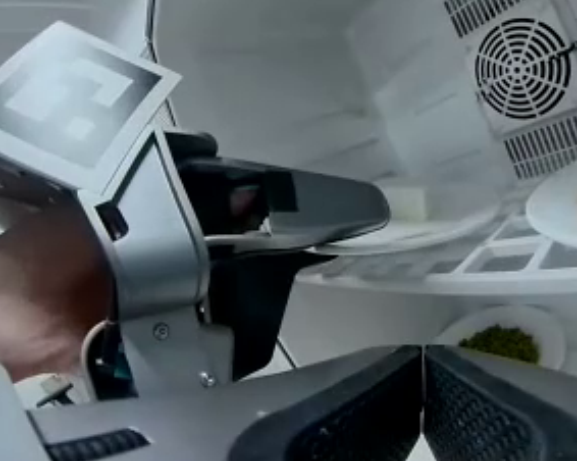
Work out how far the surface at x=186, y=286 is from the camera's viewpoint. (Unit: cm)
9.9 cm
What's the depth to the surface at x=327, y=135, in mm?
298 mm
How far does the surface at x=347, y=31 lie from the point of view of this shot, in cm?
30.3 cm
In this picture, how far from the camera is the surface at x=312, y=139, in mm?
292 mm
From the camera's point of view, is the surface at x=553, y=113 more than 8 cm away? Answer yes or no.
yes
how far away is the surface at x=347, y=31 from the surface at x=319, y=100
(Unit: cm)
9.5 cm
